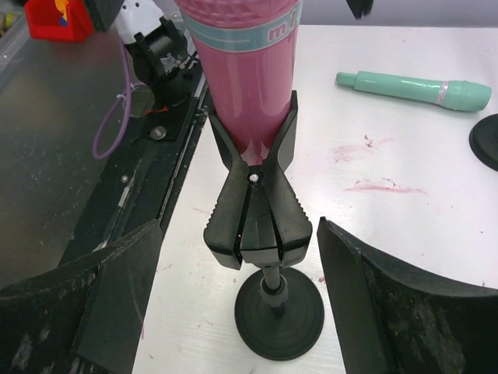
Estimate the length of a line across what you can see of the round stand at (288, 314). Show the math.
Real size: about 10.7 cm
Edge pixels: (235, 314), (324, 314)
Apparent size = 324 - 235 = 89 px
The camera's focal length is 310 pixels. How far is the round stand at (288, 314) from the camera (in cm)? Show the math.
Depth = focal length * real size / apparent size = 310 * 10.7 / 89 = 37.3 cm
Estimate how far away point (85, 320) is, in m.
0.081
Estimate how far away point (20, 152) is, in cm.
56.7
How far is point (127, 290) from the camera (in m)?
0.108
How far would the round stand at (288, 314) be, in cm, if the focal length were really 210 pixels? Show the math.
Depth = focal length * real size / apparent size = 210 * 10.7 / 89 = 25.2 cm
